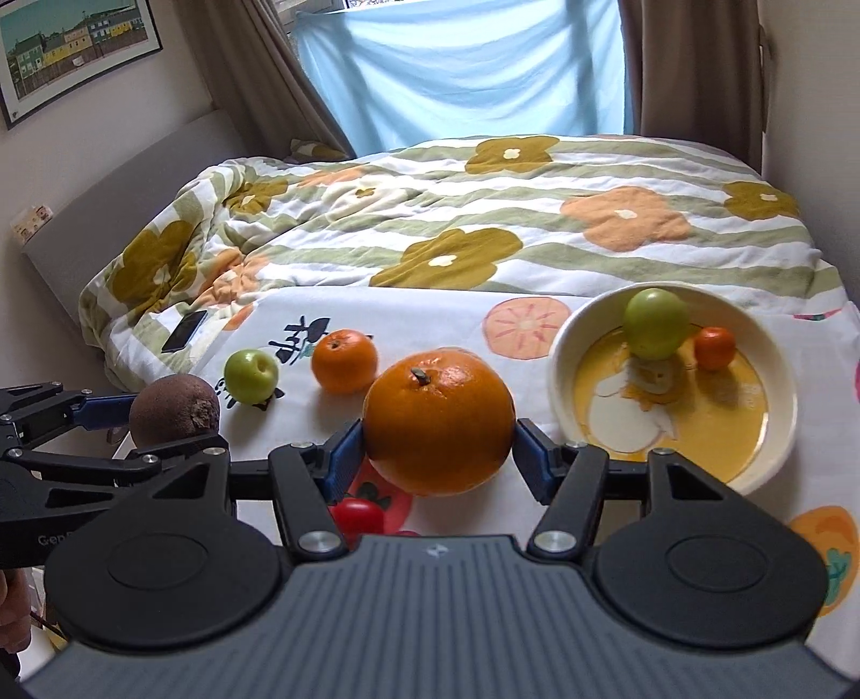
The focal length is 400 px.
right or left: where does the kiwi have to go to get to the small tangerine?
Right
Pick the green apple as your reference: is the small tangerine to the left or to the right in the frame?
Left
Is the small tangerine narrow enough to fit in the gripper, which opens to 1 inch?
No
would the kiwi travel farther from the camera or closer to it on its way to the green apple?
Farther
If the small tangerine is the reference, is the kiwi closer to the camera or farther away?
Closer
